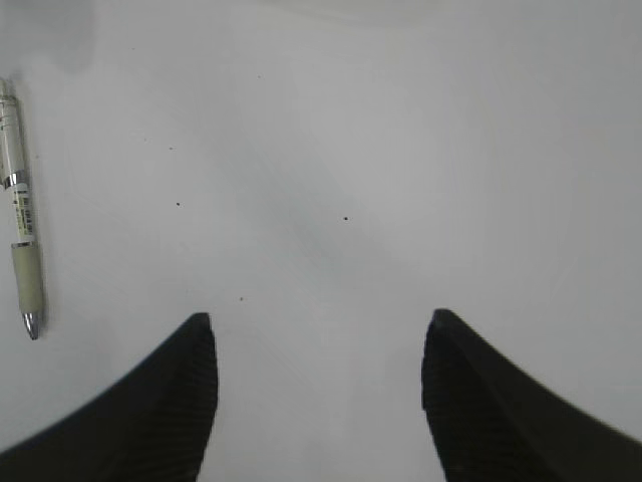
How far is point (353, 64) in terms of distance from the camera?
31.1 centimetres

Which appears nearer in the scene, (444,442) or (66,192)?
(444,442)

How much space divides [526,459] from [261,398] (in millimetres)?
258

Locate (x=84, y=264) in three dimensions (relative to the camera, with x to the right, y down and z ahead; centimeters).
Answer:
(-14.1, 2.5, 29.4)

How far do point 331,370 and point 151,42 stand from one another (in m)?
0.228

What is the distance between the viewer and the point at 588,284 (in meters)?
0.327

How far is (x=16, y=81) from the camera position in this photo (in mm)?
289

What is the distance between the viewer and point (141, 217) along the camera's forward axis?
297mm

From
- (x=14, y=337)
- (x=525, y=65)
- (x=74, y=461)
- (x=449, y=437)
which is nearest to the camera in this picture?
(x=74, y=461)

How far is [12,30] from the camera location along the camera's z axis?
0.949ft

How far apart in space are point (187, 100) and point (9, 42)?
0.347 ft

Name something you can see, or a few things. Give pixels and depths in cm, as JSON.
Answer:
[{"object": "pen", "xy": [20, 222], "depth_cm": 28.0}]

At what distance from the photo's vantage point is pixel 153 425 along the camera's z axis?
0.254 feet

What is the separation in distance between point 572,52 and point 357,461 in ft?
0.974

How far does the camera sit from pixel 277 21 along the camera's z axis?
0.306 metres

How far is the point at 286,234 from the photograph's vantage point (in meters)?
0.306

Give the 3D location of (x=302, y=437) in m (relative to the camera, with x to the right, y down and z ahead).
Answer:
(-0.013, 0.133, 0.307)

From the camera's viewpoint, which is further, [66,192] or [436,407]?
[66,192]
